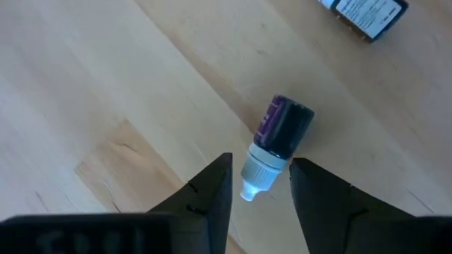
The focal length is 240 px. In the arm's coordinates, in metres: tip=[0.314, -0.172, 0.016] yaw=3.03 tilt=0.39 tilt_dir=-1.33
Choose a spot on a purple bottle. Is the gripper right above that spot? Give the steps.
Purple bottle: pixel (278, 138)
Where the gripper would land: (263, 165)
Error right in the image ≈ 0.007 m
Error up in the image ≈ 0.013 m
Image right, in the arm's axes = (cos(yaw), sin(yaw)) = (cos(3.03), sin(3.03)) = (-0.994, 0.111)
Image up, in the arm's axes = (-sin(yaw), cos(yaw)) = (-0.111, -0.994)
Move = error right × image right + error up × image up = 0.007 × (-0.994, 0.111) + 0.013 × (-0.111, -0.994) = (-0.008, -0.012) m
New position = tip + move = (0.314, -0.172) + (-0.008, -0.012) = (0.306, -0.184) m
Length of the move = √((-0.008)² + (-0.012)²) = 0.014 m
Lined up (within 0.02 m)? 0.014 < 0.02, so yes
